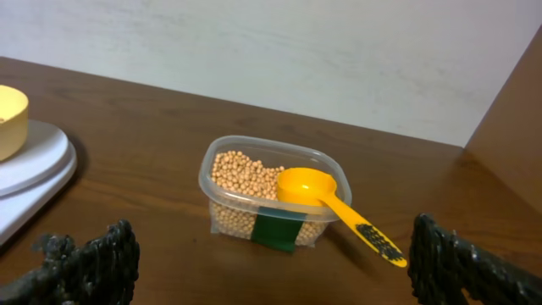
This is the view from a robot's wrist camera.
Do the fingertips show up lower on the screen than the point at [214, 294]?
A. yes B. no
B
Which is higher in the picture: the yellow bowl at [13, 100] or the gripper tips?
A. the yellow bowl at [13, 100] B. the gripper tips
A
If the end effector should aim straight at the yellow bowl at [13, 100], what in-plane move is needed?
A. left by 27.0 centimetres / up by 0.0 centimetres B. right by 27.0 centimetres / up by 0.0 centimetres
A
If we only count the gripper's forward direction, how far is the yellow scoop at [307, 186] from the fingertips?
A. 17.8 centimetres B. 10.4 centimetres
A
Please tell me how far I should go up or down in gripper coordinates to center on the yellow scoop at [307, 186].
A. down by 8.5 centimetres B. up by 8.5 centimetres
A
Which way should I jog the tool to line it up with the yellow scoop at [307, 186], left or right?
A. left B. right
B
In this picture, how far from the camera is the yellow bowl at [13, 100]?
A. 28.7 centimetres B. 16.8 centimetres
A
